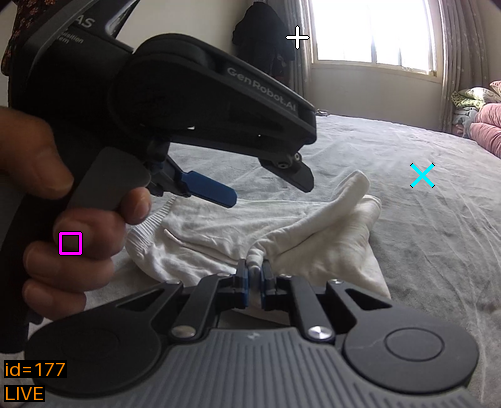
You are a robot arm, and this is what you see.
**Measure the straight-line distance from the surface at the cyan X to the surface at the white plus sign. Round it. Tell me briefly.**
Somewhere around 225 centimeters.

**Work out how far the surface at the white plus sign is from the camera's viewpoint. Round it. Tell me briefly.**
Close to 188 centimeters.

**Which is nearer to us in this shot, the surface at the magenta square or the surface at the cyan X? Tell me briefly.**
The surface at the magenta square, I think.

